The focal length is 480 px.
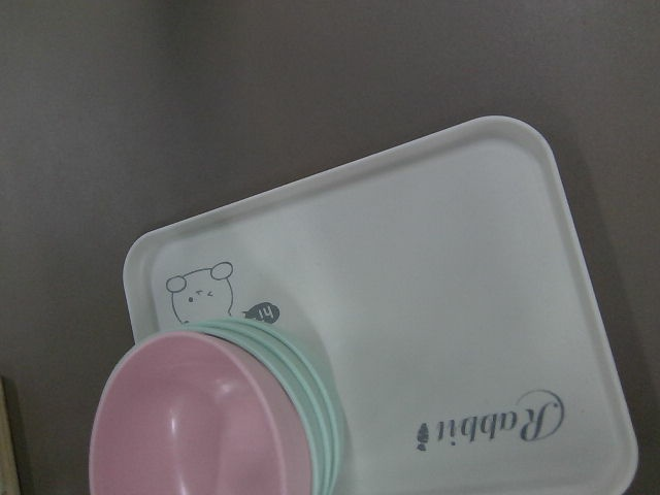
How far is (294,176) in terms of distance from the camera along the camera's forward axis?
33.0 cm

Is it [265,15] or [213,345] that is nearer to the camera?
[213,345]

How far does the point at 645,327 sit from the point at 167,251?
12.46 inches

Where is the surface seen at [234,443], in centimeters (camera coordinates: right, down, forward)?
(-6.1, 12.5, 30.1)

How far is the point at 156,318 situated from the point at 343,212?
6.77 inches

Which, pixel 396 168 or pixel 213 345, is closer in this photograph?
pixel 213 345

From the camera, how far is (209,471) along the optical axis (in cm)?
29.8

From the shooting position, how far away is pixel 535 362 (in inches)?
10.70

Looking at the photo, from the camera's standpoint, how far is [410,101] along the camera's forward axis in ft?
0.988

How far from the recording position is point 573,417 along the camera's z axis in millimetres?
264

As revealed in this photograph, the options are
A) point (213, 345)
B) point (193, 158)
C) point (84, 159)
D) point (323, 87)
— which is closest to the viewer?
point (213, 345)

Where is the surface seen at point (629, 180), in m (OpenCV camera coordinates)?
(0.162, -0.035, 0.258)

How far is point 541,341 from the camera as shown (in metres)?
0.271

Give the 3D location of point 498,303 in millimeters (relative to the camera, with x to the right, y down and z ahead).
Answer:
(98, 34, 279)

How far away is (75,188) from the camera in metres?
0.404

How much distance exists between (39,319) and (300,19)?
0.337 meters

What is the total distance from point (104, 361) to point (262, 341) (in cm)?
21.3

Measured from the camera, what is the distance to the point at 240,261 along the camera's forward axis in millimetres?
342

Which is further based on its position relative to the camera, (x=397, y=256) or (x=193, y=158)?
(x=193, y=158)

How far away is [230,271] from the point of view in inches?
13.60

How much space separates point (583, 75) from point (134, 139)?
12.59 inches

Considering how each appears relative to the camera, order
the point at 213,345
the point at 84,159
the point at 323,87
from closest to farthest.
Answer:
the point at 213,345
the point at 323,87
the point at 84,159

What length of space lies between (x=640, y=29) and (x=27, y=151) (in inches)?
18.61
